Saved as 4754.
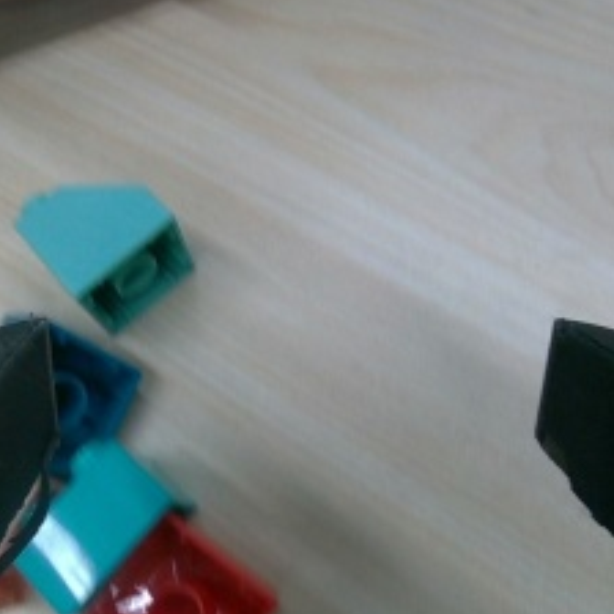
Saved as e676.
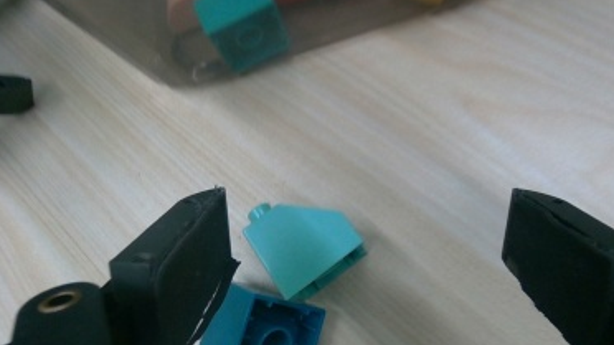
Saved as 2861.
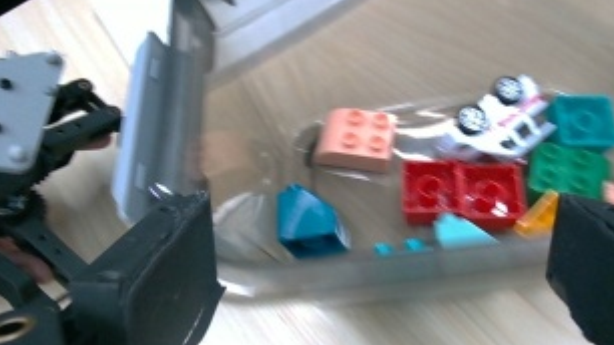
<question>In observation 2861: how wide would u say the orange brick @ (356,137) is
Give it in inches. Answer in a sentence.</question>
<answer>The orange brick @ (356,137) is approximately 1.8 inches in width.</answer>
